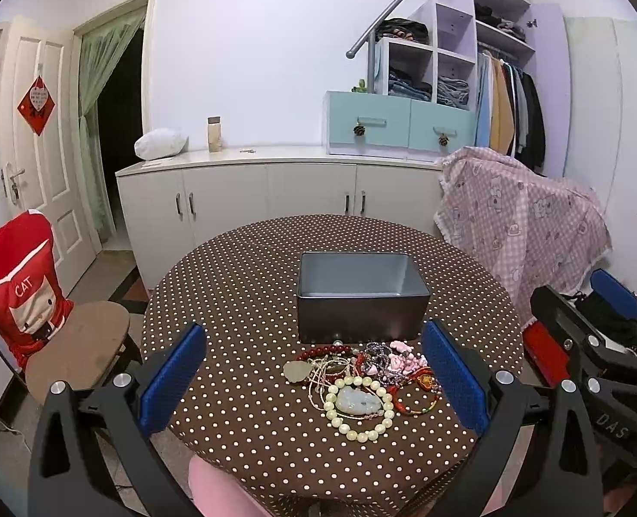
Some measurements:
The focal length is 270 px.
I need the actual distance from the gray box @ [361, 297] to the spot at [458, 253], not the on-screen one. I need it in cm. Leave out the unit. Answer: 32.1
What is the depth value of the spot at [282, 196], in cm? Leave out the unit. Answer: 108.6
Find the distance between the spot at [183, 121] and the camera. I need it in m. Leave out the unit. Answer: 1.288
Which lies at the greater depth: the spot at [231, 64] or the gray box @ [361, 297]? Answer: spot at [231, 64]
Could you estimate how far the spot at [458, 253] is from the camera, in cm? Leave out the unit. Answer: 47.7
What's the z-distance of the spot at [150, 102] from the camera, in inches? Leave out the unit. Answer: 47.1
